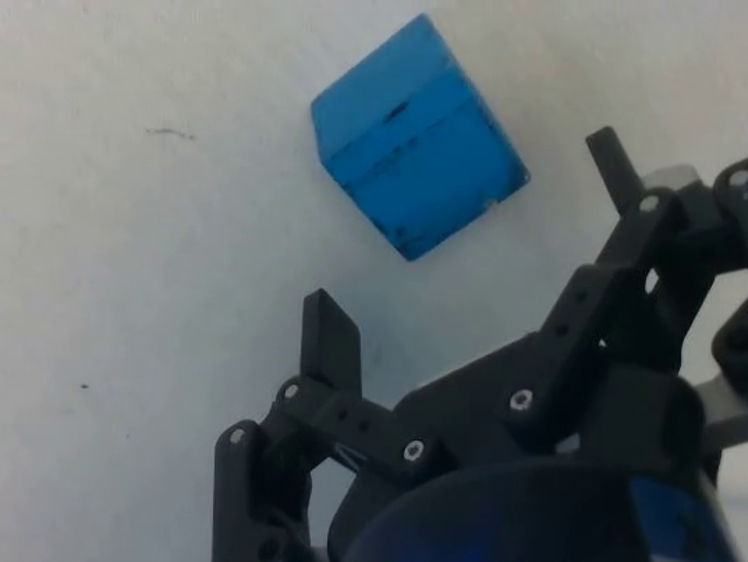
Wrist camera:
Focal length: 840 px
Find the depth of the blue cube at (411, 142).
26.0 cm

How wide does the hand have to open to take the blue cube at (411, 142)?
4.9 cm

